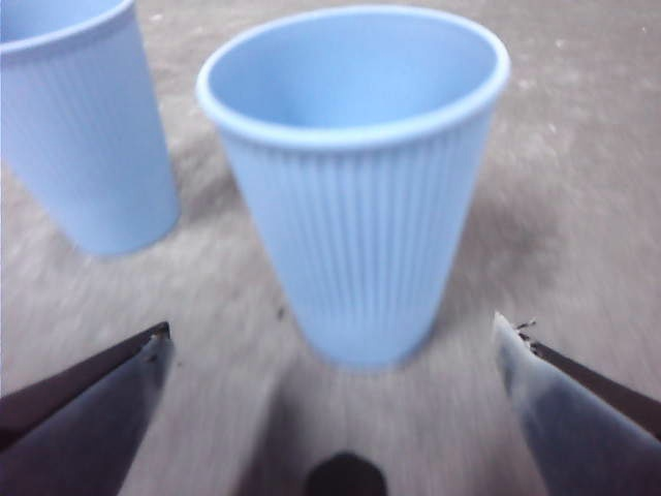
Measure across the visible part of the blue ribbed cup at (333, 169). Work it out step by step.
Actual size ≈ 7.1 cm
Endpoints: (221, 136), (466, 209)
Size in the image = √((466 - 221)² + (209 - 136)²) = 256 px
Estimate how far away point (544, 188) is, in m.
0.25
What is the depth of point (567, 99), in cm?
31.5
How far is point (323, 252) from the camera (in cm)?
12.9
